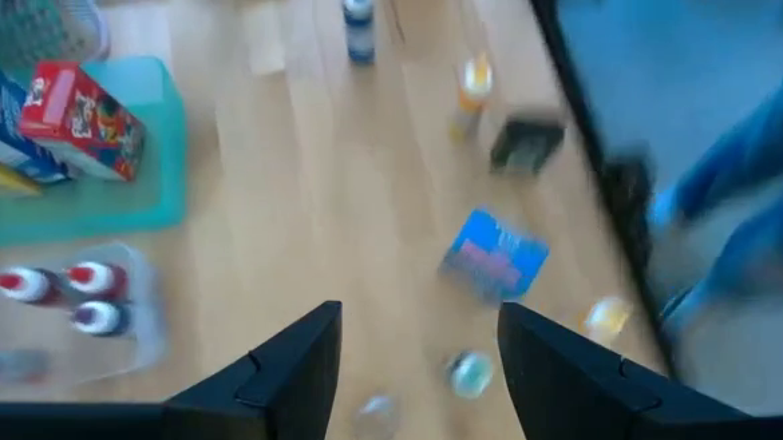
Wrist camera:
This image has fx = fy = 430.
**Question:** Can you tell if your hand is to the right of the red-lidded box @ 75,119? True or false?
**Answer:** true

**Question:** Does going left move the gripper toward the red-capped bottle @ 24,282? True or false?
**Answer:** true

**Question:** To head to the red-capped bottle, should the red-lidded box @ 75,119 move down or up in the image?
**Answer:** down

**Question:** Would a 200 mm advance of the gripper push its fingertips past the spot where they're even with the red-lidded box @ 75,119? True or false?
**Answer:** false

**Question:** Will the fingertips go beyond the red-capped bottle if the gripper is pushed forward 600 mm? True or false?
**Answer:** true

